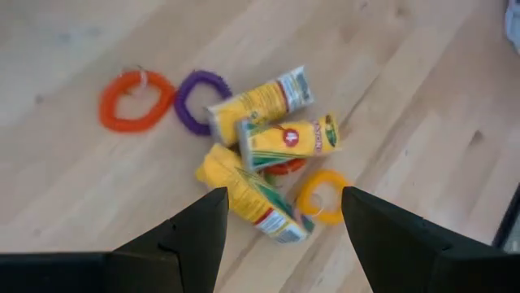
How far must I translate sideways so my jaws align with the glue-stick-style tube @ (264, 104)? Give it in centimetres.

left by 0.9 cm

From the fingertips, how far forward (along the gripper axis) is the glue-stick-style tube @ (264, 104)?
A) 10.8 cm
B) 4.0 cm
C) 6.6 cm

A

